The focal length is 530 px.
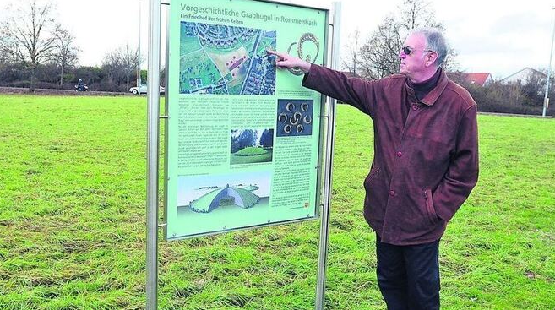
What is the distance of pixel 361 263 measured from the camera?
16.2 feet

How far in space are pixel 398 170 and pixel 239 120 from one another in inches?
35.3

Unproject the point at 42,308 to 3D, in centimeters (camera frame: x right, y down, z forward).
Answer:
(-163, 107, 371)

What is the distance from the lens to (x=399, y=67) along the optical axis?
2.94 m

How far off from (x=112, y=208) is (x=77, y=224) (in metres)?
0.71

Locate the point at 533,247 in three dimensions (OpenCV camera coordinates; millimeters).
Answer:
(2737, 994, 5709)

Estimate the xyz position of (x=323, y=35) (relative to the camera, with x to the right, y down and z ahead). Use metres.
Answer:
(0.28, -0.73, 3.23)

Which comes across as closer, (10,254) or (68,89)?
(10,254)

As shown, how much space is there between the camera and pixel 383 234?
300 centimetres

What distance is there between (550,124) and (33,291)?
27778 millimetres

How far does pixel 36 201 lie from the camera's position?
21.2 ft

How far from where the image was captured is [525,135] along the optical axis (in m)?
19.0

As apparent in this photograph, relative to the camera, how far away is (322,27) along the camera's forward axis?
321 cm

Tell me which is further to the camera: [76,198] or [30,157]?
[30,157]

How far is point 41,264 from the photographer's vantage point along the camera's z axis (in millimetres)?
4474

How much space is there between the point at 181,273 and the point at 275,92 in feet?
7.20

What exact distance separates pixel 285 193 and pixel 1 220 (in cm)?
383

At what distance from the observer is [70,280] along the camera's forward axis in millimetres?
4255

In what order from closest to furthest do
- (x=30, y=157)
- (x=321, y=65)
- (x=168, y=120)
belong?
(x=168, y=120)
(x=321, y=65)
(x=30, y=157)

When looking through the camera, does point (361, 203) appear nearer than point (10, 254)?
No

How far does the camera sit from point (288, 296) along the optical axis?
423cm

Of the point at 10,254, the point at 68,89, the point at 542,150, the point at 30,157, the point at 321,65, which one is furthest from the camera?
the point at 68,89

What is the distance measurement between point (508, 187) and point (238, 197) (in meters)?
7.44
